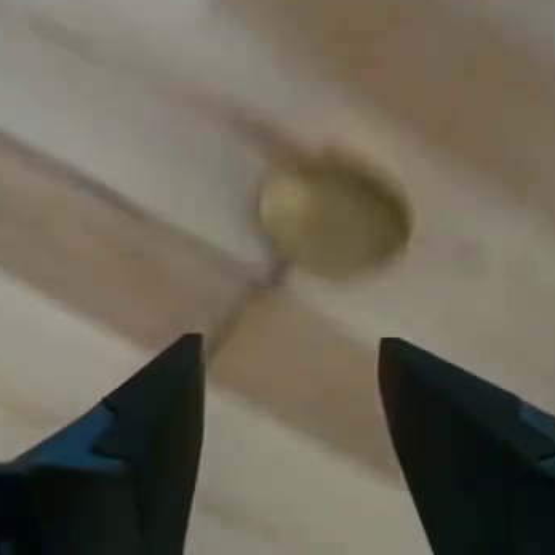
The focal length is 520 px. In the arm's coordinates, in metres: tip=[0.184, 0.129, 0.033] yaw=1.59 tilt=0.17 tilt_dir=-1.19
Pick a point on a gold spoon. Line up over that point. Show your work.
Gold spoon: pixel (323, 223)
Going straight down, the gripper lands at: (319, 270)
Error right in the image ≈ 0.000 m
Error up in the image ≈ 0.014 m
Image right, in the arm's axes = (cos(yaw), sin(yaw)) = (cos(1.59), sin(1.59)) = (-0.019, 1.000)
Image up, in the arm's axes = (-sin(yaw), cos(yaw)) = (-1.000, -0.019)
Move = error right × image right + error up × image up = 0.000 × (-0.019, 1.000) + 0.014 × (-1.000, -0.019) = (-0.014, 0.000) m
Goal = tip + move = (0.184, 0.129) + (-0.014, 0.000) = (0.170, 0.129) m
Length of the move = √((-0.014)² + 0.000²) = 0.014 m
Lined up before moving (within 0.02 m)? 0.014 < 0.02, so yes
